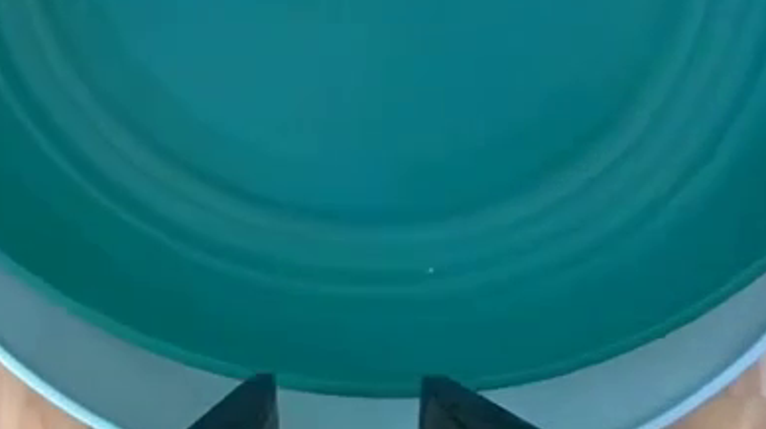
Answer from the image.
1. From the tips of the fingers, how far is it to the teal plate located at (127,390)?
approx. 6.3 centimeters
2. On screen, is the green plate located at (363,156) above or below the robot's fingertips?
above
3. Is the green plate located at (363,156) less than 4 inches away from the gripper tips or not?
yes
